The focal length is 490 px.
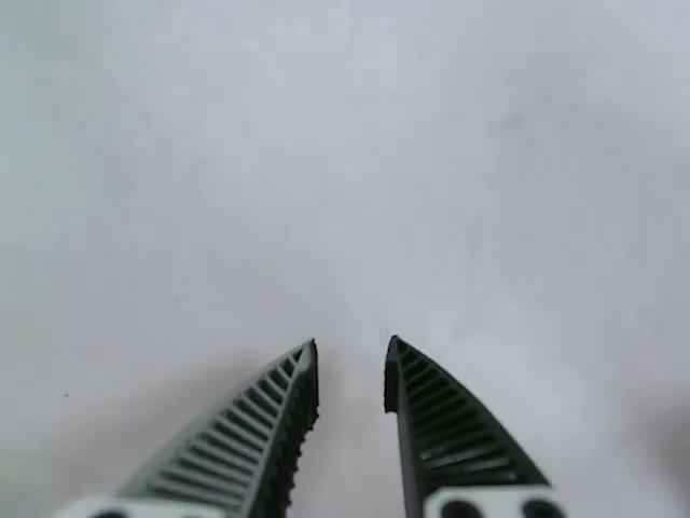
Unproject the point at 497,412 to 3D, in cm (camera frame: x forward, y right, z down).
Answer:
(14.9, 4.6, 4.6)

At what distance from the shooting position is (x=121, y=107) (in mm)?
154

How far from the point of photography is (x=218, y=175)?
0.153 m

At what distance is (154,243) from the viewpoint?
148 millimetres

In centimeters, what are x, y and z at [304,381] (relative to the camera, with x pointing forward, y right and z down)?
(11.5, -1.0, 2.8)

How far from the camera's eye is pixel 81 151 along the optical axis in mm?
150

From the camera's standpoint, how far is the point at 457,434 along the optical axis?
90 mm

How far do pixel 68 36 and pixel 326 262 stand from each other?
0.110 m

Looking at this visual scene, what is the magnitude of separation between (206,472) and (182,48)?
5.20 inches

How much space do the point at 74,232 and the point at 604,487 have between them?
177mm

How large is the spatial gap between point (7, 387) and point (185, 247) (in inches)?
2.47

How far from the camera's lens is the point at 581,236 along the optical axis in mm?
160

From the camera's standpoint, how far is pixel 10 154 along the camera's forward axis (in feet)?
0.486

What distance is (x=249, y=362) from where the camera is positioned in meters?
0.145

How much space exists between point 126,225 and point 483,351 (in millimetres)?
116

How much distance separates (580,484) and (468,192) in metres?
0.095

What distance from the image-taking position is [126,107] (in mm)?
154

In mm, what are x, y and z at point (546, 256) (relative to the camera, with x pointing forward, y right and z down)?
(158, 65, -1)
